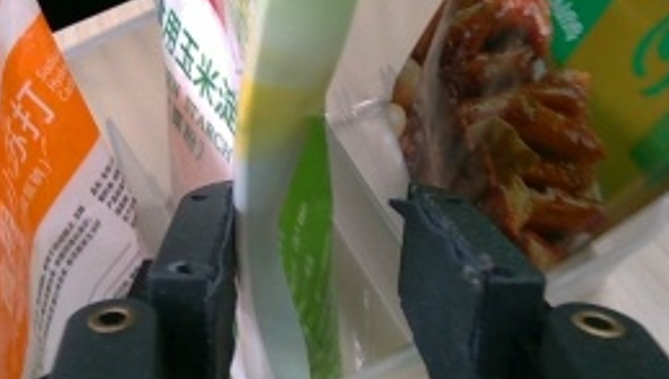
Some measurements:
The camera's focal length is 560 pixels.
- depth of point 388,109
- 11.0 inches
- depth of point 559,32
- 6.0 inches
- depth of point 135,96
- 8.9 inches
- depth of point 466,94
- 7.5 inches
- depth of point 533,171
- 6.1 inches
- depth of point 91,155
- 6.6 inches
